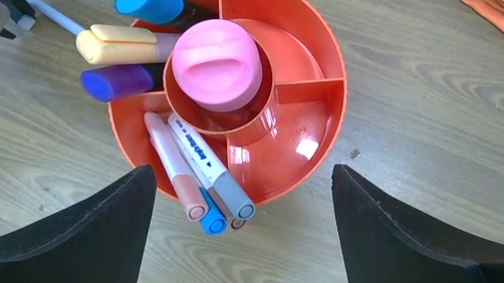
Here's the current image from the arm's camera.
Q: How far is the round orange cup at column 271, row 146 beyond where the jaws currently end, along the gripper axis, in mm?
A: 112 millimetres
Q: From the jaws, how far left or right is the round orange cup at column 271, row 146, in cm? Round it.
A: right 2 centimetres
